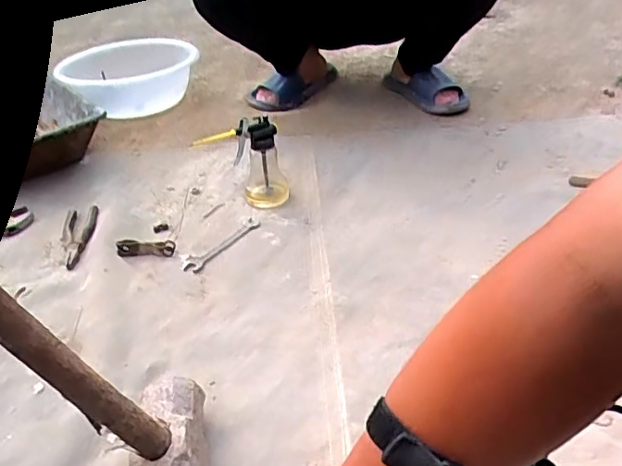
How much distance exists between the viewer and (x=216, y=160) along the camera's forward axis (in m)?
1.149

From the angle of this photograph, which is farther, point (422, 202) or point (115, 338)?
point (422, 202)

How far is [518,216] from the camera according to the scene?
904 mm

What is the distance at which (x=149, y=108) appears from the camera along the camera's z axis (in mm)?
1402

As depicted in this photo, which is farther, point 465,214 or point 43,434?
point 465,214

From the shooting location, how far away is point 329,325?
2.460 feet

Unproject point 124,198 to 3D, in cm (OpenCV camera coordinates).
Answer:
(-34.3, -6.4, 102.2)

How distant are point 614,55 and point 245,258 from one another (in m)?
1.143

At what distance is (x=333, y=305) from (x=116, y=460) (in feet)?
1.113

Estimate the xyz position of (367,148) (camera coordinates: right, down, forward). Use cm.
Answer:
(11.3, -16.9, 110.9)

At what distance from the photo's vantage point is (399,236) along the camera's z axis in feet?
2.985

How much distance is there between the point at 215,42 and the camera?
1.835 meters

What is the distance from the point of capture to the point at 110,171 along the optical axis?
111.5 centimetres

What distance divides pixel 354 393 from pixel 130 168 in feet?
2.312

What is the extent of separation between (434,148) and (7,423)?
844 mm

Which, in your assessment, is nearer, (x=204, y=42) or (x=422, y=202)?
(x=422, y=202)

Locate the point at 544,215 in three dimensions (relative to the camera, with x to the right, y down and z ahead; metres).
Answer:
(0.388, -0.028, 0.924)

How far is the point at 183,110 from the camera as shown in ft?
4.432

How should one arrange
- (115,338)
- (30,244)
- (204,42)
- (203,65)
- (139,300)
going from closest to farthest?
(115,338), (139,300), (30,244), (203,65), (204,42)

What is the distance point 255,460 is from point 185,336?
220mm

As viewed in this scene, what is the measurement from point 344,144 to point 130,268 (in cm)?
49.0

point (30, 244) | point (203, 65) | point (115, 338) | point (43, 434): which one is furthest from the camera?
point (203, 65)

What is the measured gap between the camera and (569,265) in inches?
9.25
